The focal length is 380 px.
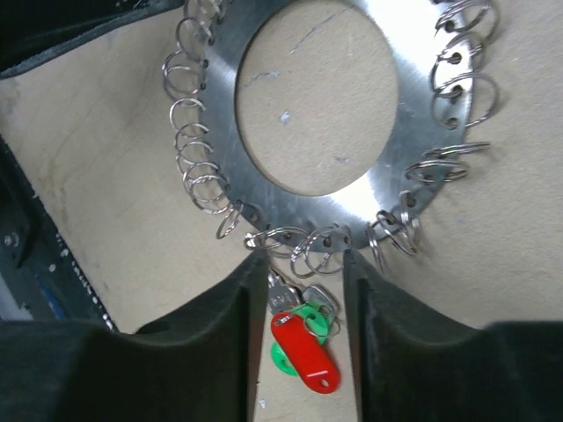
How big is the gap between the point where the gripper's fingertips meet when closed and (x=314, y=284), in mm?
44

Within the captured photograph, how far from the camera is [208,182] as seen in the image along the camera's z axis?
0.222 m

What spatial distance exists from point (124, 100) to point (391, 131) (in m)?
0.185

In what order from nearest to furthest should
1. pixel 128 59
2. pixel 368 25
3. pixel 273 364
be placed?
1. pixel 368 25
2. pixel 273 364
3. pixel 128 59

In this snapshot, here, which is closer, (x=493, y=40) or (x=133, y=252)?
(x=493, y=40)

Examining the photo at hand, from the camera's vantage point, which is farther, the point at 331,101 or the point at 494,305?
the point at 331,101

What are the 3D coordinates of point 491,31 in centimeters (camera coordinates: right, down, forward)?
(7.2, -6.2, 12.6)

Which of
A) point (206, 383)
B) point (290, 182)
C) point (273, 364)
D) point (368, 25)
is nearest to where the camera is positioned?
point (206, 383)

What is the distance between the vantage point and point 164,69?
9.01 inches

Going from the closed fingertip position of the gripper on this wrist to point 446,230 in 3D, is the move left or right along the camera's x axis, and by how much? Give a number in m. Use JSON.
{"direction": "right", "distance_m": 0.055}

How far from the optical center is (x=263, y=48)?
18.4 cm

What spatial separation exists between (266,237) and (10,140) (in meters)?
0.311

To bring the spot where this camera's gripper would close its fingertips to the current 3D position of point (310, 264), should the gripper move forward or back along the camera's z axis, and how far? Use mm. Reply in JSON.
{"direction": "forward", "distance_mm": 38}

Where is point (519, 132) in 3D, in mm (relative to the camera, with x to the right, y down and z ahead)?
(82, -27, 126)

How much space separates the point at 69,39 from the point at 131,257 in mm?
169

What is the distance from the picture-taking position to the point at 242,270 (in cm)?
11.9

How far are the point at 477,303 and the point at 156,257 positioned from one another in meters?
0.202

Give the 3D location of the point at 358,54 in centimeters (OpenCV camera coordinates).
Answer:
(3.2, -6.4, 15.6)

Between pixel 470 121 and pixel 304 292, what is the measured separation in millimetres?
108

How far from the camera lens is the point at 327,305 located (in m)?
0.184

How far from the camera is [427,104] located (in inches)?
5.60

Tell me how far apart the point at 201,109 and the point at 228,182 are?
4.4cm

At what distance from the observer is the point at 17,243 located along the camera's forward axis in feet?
1.207

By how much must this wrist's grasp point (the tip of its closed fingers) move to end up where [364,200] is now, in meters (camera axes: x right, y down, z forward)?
(0.027, -0.022, 0.015)

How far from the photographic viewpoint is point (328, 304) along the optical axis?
183 mm

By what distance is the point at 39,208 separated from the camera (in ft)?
1.160
